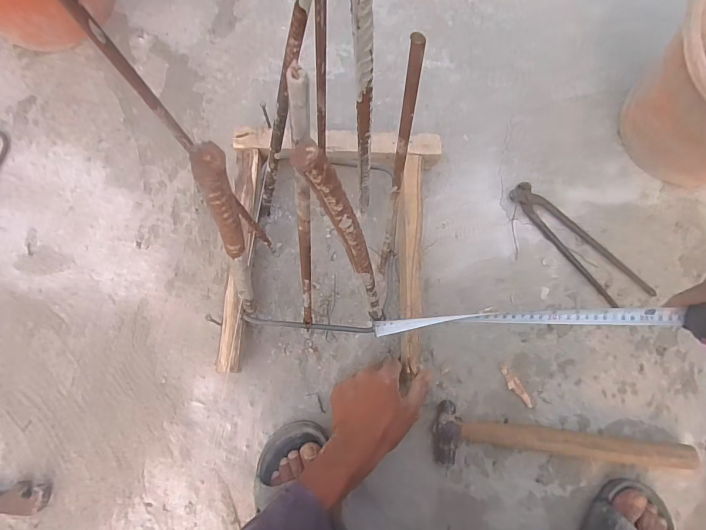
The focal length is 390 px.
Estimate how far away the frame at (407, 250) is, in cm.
54.0
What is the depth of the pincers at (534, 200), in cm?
56.2
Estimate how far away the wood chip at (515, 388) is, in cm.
53.6
